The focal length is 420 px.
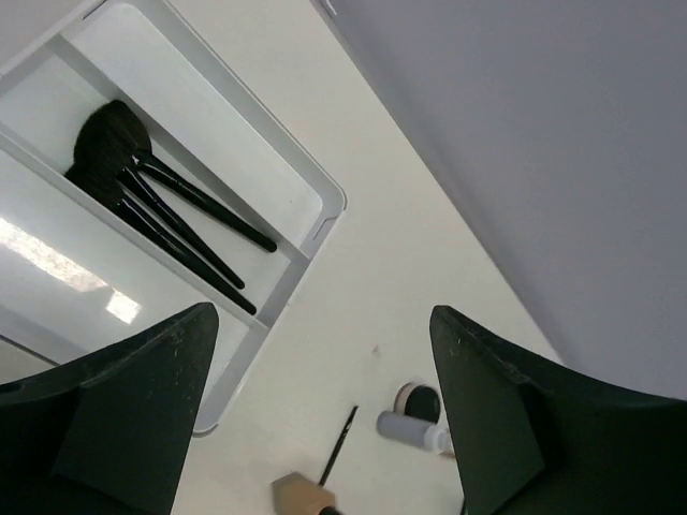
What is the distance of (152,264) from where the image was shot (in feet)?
1.140

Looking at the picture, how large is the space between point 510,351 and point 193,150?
0.345 metres

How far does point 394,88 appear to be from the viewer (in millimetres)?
558

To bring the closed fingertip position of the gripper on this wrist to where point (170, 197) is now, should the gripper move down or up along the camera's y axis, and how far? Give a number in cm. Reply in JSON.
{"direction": "up", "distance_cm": 7.4}

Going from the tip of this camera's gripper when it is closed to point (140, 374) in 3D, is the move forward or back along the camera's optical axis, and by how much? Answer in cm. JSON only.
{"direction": "back", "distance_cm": 5.4}

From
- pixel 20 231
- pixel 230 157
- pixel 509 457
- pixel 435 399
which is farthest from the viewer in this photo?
pixel 435 399

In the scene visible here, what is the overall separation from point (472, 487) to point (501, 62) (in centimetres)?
47.5

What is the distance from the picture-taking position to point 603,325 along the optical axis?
0.736m

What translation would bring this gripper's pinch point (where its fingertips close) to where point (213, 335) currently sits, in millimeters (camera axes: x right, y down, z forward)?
(-40, 9, 3)

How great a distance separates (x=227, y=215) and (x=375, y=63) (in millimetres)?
309

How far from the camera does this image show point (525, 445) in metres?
0.076

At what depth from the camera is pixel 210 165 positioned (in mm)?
382

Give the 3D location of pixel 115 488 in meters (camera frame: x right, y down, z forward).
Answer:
(-0.046, 0.046, 0.085)

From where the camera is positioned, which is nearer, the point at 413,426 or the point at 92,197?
the point at 92,197

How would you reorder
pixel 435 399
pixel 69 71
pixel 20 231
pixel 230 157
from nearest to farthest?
pixel 20 231 < pixel 69 71 < pixel 230 157 < pixel 435 399

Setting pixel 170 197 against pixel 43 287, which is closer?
pixel 43 287

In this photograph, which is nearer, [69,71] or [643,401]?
[643,401]

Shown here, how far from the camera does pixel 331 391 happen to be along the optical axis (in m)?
0.465

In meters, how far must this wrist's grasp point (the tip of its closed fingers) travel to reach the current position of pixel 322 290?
0.314

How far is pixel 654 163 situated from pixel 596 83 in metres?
0.118

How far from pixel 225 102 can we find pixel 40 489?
0.382 meters

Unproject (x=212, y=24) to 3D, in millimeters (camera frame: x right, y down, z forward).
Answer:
(-120, -227, 392)

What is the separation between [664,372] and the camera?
2.464 ft

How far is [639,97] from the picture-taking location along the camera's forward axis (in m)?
0.415

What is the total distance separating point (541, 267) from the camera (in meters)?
0.700

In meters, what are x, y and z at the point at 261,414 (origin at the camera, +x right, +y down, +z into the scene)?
(-0.076, 0.147, 0.409)

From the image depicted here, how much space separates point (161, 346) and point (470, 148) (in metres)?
0.555
